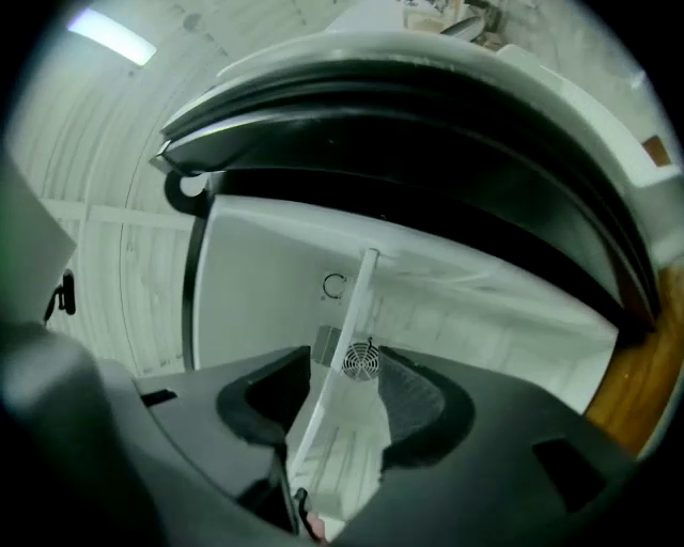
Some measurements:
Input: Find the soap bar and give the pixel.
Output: Not visible.
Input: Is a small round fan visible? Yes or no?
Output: Yes.
